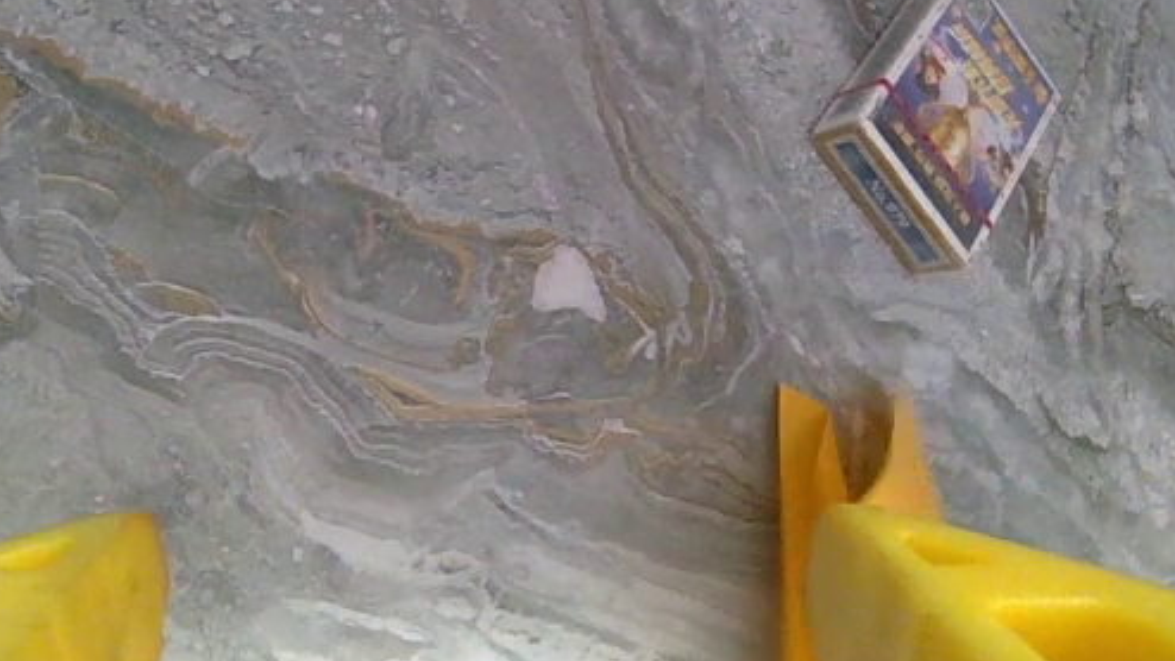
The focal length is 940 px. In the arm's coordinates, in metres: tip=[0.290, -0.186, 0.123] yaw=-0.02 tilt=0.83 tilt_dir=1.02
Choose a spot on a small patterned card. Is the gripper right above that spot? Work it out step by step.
Small patterned card: pixel (935, 115)
Going straight down, the gripper lands at: (218, 501)
Offset right in the picture ≈ 0.203 m
Offset up in the picture ≈ 0.108 m
Picture right, in the arm's axes = (cos(yaw), sin(yaw)) = (cos(-0.02), sin(-0.02)) = (1.000, -0.020)
Picture up, in the arm's axes = (-sin(yaw), cos(yaw)) = (0.020, 1.000)
Move = offset right · picture right + offset up · picture up = 0.203 · (1.000, -0.020) + 0.108 · (0.020, 1.000) = (0.205, 0.104) m
Goal = tip + move = (0.290, -0.186) + (0.205, 0.104) = (0.495, -0.082) m
Distance to move = √(0.205² + 0.104²) = 0.230 m
Lined up (within 0.02 m)? 0.230 ≥ 0.02, so no
